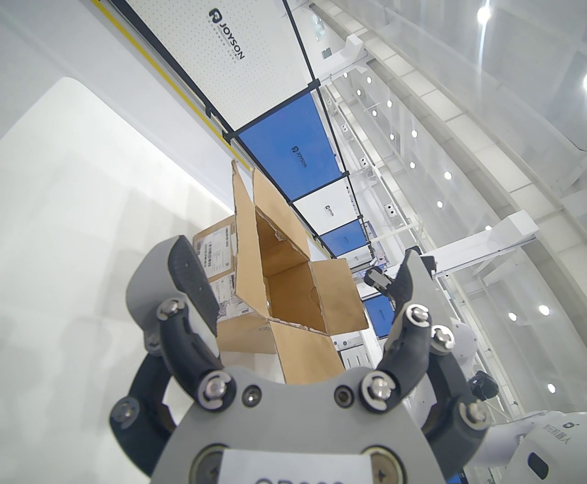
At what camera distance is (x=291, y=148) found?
8.852 ft

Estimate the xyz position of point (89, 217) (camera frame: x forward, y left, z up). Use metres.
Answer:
(0.302, 0.303, 0.037)

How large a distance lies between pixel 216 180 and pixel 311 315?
1755 mm

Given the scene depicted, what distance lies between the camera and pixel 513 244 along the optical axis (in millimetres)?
3931

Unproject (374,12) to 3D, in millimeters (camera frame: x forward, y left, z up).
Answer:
(5465, -2055, 6235)

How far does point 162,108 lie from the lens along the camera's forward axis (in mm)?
1617

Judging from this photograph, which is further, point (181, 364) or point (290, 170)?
point (290, 170)

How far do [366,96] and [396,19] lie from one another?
7.226 ft

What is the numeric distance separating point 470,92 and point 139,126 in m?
6.042

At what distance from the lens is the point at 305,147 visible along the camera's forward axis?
8.918ft

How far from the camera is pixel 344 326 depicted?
58.4 cm

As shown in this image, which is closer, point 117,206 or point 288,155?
point 117,206

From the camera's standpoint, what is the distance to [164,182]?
462mm

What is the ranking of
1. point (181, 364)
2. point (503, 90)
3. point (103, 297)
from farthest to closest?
point (503, 90)
point (103, 297)
point (181, 364)

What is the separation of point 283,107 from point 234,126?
575mm

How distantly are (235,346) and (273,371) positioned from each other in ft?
0.706

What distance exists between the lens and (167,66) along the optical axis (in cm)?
188.8

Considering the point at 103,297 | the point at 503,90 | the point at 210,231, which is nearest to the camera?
the point at 103,297

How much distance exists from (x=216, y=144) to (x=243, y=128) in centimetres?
39.0

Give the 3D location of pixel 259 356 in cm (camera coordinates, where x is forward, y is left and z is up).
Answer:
(54.7, 9.7, -28.9)

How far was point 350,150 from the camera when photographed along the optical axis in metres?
6.778

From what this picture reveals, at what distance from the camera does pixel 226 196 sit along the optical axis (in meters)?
2.019

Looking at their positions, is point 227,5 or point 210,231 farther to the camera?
point 227,5
